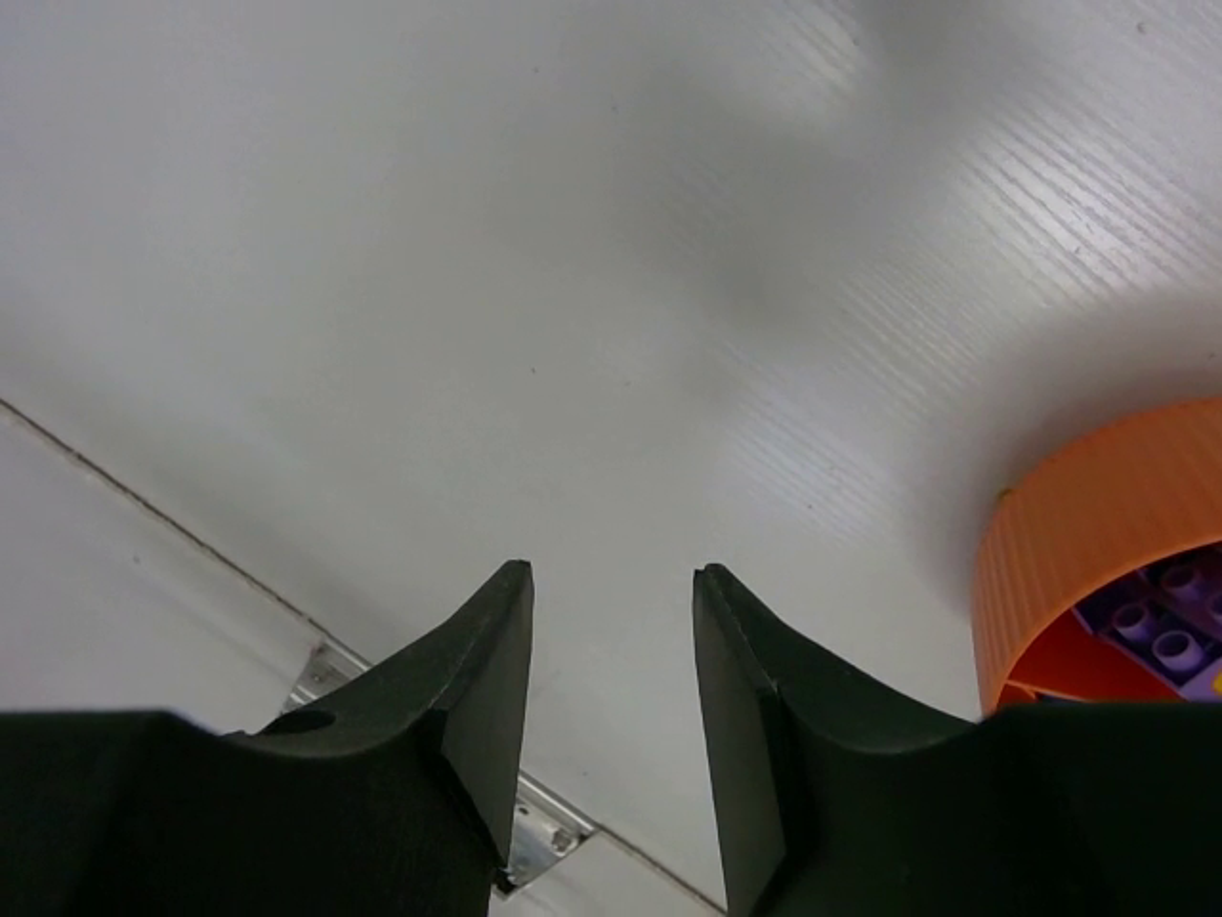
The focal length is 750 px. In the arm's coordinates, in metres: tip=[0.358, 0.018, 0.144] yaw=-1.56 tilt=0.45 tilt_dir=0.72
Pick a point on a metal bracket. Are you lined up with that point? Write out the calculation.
Metal bracket: at (548, 830)
Spot straight below the gripper: (741, 323)
Offset right in the image ≈ -0.095 m
Offset up in the image ≈ -0.339 m
Image right, in the arm's axes = (cos(yaw), sin(yaw)) = (cos(-1.56), sin(-1.56)) = (0.011, -1.000)
Image up, in the arm's axes = (-sin(yaw), cos(yaw)) = (1.000, 0.011)
Move = offset right * image right + offset up * image up = -0.095 * (0.011, -1.000) + (-0.339) * (1.000, 0.011) = (-0.340, 0.091) m
New position = tip + move = (0.358, 0.018) + (-0.340, 0.091) = (0.018, 0.109) m
Distance to move = sqrt((-0.340)^2 + 0.091^2) = 0.352 m
Lined up (within 0.02 m)? 0.352 >= 0.02, so no
